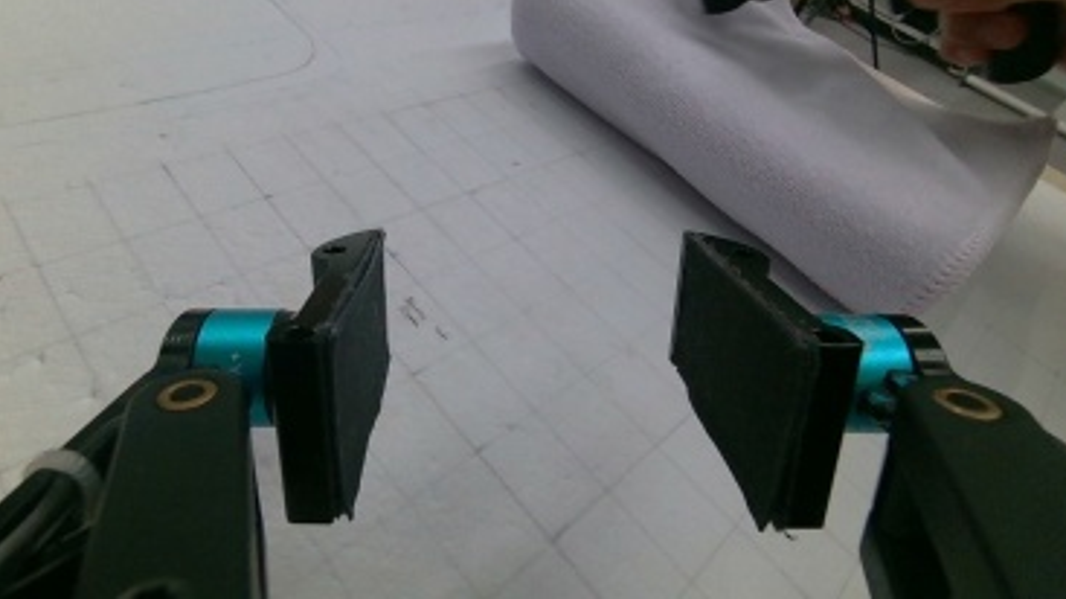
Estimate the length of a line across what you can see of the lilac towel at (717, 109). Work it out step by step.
Physical span: about 18.5 cm
Endpoints: (512, 16), (998, 238)
Apparent span = sqrt((998 - 512)^2 + (238 - 16)^2) = 534 px
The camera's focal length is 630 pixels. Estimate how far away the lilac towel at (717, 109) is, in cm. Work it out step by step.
Depth = focal length * physical span / apparent span = 630 * 18.5 / 534 = 21.8 cm
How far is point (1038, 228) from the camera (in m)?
0.307
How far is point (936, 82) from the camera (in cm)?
252.1
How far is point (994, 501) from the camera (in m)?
0.053
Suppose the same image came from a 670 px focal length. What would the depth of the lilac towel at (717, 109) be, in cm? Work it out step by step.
Depth = focal length * physical span / apparent span = 670 * 18.5 / 534 = 23.2 cm
